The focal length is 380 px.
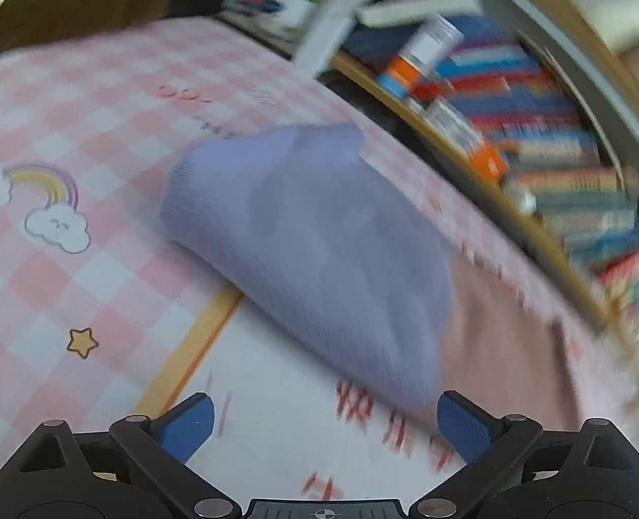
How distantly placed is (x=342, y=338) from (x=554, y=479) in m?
0.154

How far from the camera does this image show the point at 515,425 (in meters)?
0.084

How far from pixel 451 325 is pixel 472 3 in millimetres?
439

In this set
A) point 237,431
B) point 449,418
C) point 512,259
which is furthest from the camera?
point 512,259

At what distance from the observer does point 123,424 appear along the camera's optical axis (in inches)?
3.32

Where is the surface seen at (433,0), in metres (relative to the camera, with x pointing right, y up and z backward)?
(0.148, 0.355, -0.409)

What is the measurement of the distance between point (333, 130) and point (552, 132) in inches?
16.15

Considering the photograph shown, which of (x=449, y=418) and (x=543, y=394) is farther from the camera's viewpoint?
(x=543, y=394)

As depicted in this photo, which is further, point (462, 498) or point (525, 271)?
point (525, 271)

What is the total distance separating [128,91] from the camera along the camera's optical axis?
288 mm

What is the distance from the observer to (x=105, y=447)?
7.6 cm

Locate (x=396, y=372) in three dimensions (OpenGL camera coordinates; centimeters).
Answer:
(4.4, -6.4, -20.8)

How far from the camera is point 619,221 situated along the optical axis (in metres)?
0.528

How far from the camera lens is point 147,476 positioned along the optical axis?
0.064 metres

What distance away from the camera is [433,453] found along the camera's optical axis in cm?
22.1

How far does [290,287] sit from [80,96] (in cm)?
24.8

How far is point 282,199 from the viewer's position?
23.8 cm

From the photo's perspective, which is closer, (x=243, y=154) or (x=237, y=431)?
(x=237, y=431)

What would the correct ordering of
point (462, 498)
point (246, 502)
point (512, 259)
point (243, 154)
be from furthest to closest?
point (512, 259) → point (243, 154) → point (246, 502) → point (462, 498)

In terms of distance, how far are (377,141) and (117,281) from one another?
391mm

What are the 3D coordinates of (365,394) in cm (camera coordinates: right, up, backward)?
(2.9, -8.3, -22.4)

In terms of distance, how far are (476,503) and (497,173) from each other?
56.2cm

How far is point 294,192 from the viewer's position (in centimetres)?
25.1
